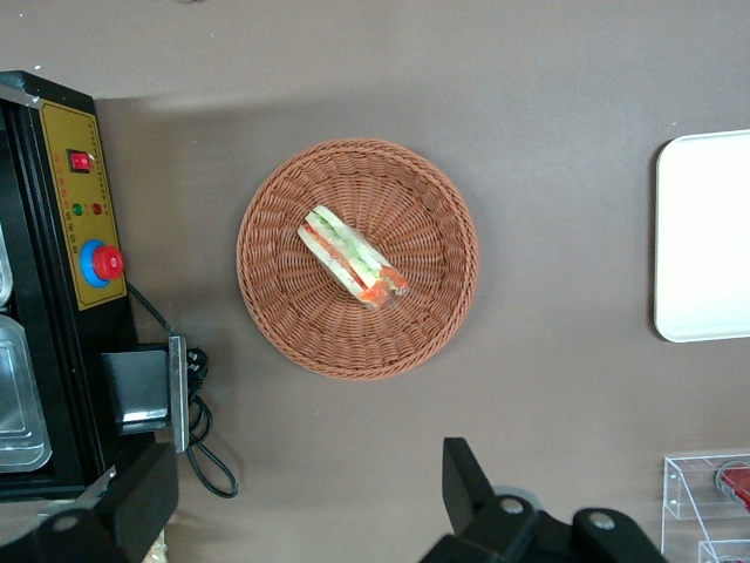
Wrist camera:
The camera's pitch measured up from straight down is 10°.
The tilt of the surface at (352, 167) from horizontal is 59°.
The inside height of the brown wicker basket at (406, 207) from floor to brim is 4 centimetres.
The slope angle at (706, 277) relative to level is 1°.
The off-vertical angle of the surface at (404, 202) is 89°.
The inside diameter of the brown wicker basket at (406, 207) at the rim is 28 centimetres.
